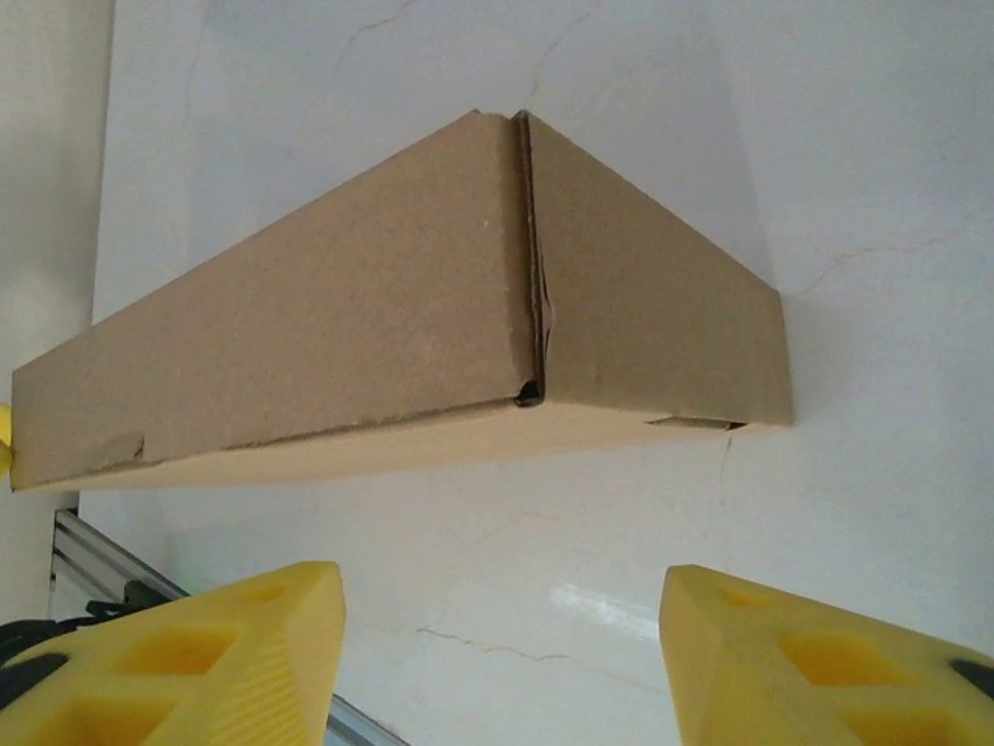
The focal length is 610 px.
Tell the distance of the fingers tips to the cardboard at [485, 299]. 4.6 centimeters
